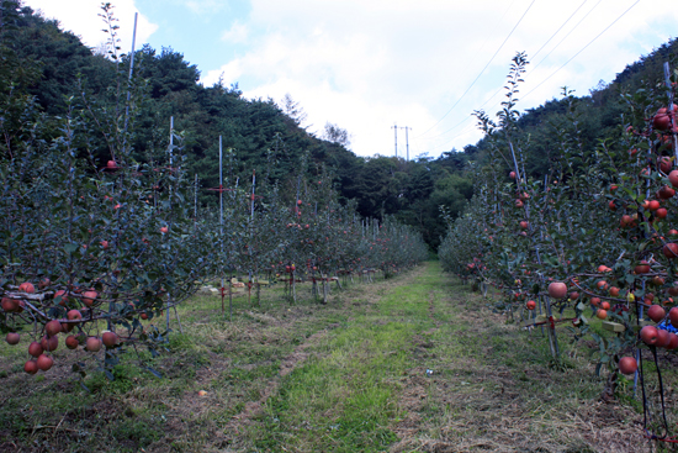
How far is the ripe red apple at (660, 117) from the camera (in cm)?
208.6
